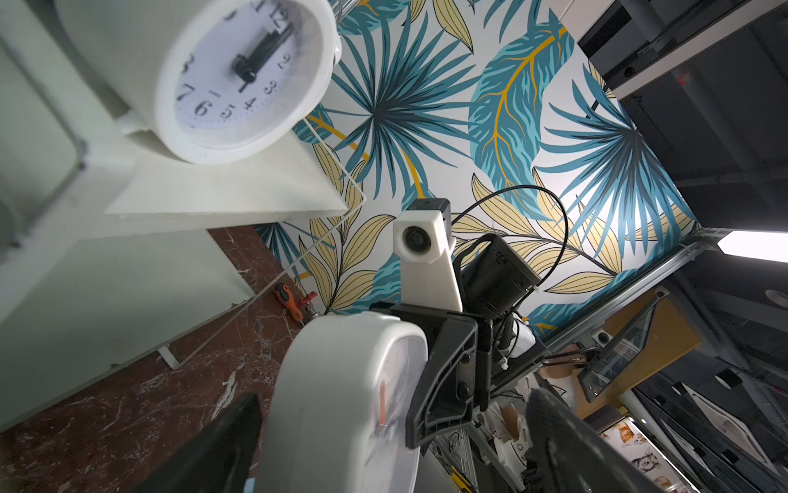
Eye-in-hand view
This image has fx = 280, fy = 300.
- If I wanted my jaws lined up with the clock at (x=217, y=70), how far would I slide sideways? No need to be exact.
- Centering the tool tip on the clock at (x=217, y=70) calls for a sideways translation of 3 in left.
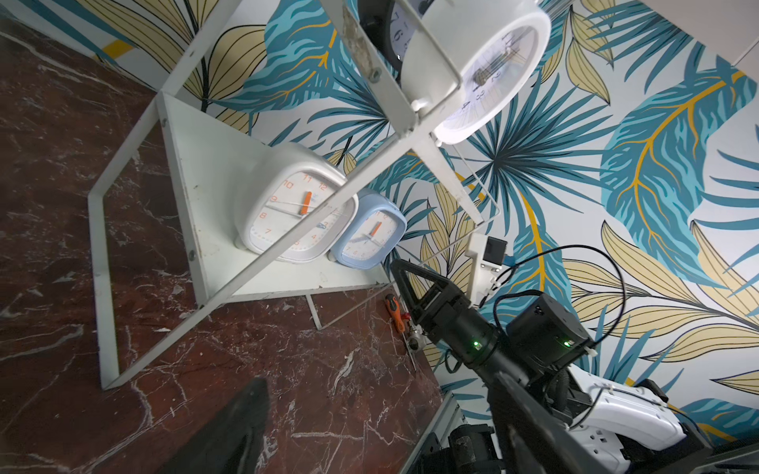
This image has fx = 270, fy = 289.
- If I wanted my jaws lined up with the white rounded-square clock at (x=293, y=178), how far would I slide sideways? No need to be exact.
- Centering the tool tip on the white rounded-square clock at (x=293, y=178) calls for a sideways translation of 3 in left.
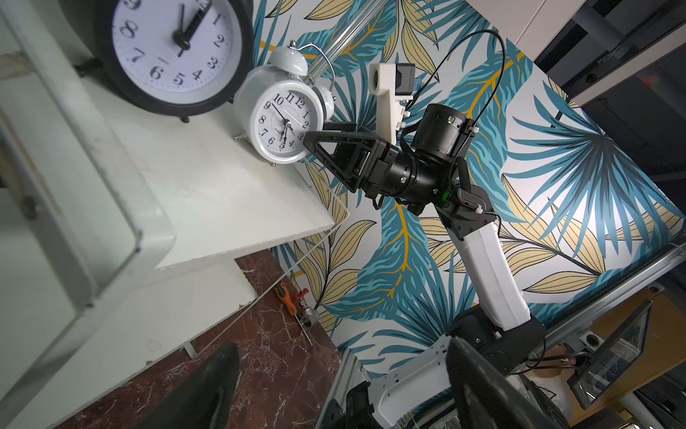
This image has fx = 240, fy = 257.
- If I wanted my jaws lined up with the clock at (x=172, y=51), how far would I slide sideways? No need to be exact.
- Centering the tool tip on the clock at (x=172, y=51) calls for a sideways translation of 4 in left.
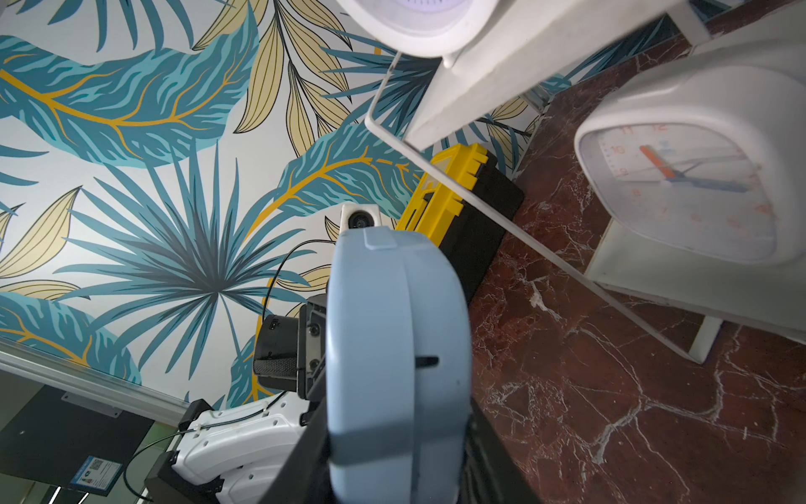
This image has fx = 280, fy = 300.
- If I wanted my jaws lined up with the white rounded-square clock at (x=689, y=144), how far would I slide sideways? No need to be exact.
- Centering the tool tip on the white rounded-square clock at (x=689, y=144) calls for a sideways translation of 5 in right.
